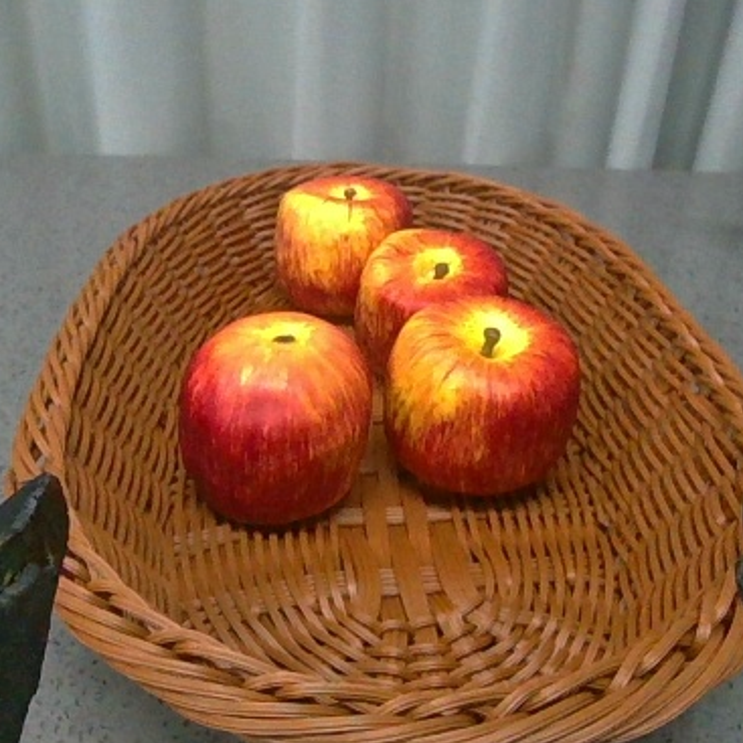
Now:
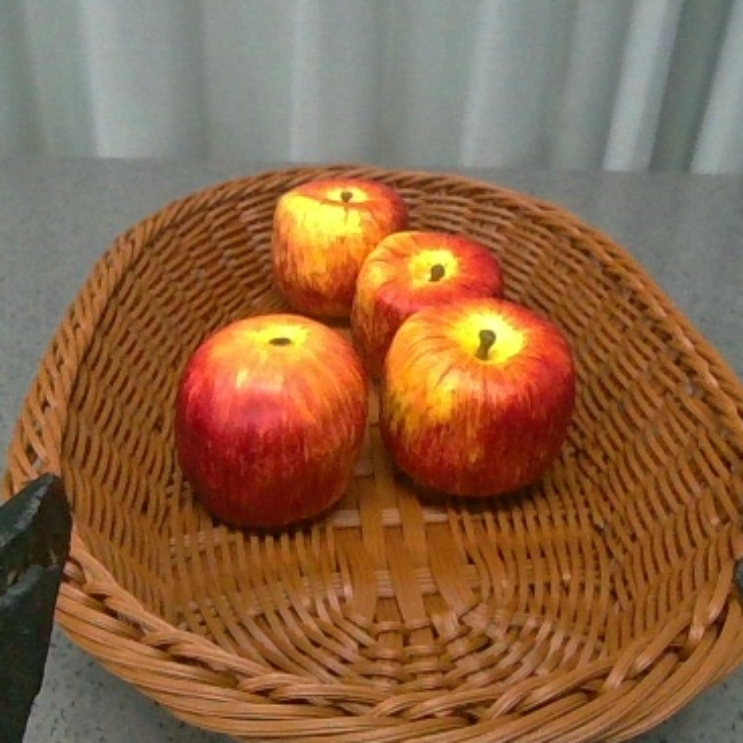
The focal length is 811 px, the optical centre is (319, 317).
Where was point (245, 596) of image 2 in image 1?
[249, 594]
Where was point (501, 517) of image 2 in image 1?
[505, 515]
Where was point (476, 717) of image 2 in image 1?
[483, 716]
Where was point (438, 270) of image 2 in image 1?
[442, 268]
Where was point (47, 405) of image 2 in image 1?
[51, 403]
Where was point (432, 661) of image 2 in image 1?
[437, 659]
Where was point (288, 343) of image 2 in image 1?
[292, 340]
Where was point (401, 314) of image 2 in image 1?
[406, 312]
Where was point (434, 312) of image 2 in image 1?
[438, 310]
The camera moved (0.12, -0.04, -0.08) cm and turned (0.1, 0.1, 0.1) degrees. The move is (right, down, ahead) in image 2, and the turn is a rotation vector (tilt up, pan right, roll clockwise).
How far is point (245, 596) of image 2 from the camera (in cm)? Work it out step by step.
In image 1: (249, 594)
Lens distortion: small
Corrected for the turn = (249, 594) rotated by (-0.1, -0.1, -0.1) degrees = (248, 596)
Parallax in x = 248 − 245 = 3 px, too small to triangulate
Estimated depth ≈ 25.8 cm
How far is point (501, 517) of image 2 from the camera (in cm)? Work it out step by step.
In image 1: (505, 515)
Lens distortion: small
Corrected for the turn = (505, 515) rotated by (-0.1, -0.1, -0.1) degrees = (504, 516)
Parallax in x = 504 − 501 = 3 px, too small to triangulate
Estimated depth ≈ 29.4 cm
